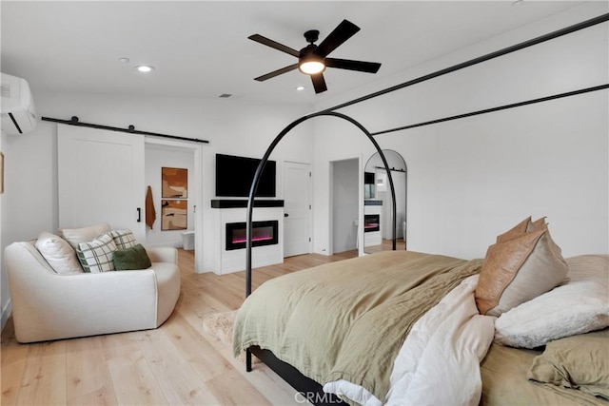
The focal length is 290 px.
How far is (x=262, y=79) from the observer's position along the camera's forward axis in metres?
2.97

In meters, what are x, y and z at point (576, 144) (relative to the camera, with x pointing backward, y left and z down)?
(-3.04, -2.82, -0.61)

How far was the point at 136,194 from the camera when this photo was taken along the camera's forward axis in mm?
3949

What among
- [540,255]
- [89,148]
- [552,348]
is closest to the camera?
[552,348]

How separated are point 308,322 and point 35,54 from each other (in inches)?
127

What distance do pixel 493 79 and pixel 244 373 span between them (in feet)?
13.6

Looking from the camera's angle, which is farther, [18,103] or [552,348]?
[18,103]

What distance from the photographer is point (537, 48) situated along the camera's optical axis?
3271 mm

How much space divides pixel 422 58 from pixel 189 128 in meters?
3.52

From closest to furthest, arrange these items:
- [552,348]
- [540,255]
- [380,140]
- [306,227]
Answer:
1. [552,348]
2. [540,255]
3. [380,140]
4. [306,227]

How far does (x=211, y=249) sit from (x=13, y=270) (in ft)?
8.26

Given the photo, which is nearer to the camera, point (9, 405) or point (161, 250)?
point (9, 405)

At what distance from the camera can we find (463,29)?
10.8 ft

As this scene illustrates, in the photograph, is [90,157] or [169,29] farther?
[90,157]

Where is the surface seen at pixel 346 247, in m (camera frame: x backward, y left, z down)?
(-6.49, -0.94, 0.99)

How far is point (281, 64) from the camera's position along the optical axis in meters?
3.50

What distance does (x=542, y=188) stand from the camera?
3250 millimetres

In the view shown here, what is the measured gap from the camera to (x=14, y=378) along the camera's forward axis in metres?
1.95

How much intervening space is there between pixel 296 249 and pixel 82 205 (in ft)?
12.0

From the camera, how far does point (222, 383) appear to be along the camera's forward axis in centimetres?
196

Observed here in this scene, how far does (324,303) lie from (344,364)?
13.8 inches

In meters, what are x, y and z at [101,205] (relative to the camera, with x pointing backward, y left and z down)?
(-3.68, 2.55, 0.04)

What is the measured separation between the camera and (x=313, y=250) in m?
6.24
